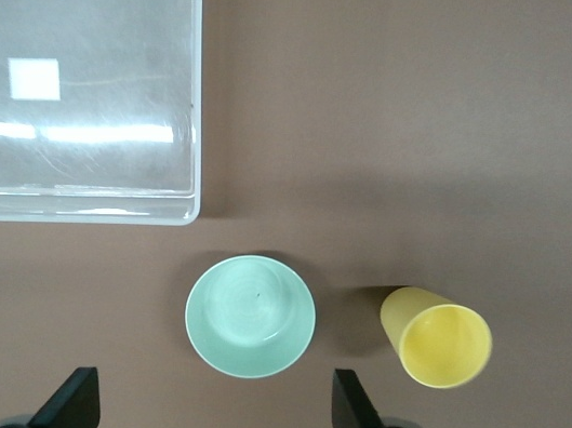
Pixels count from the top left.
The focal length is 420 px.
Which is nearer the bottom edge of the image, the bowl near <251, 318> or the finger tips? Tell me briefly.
The finger tips are closer to the bottom edge than the bowl near <251, 318>.

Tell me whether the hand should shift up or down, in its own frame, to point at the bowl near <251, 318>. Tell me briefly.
You'd move down.

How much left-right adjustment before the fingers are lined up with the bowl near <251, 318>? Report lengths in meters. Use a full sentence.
For the fingers to line up with the bowl near <251, 318>, the hand should shift 0.020 meters right.

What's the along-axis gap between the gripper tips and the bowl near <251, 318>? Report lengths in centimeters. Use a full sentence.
The fingertips would draw even with the bowl near <251, 318> after a forward move of 26.5 centimeters.

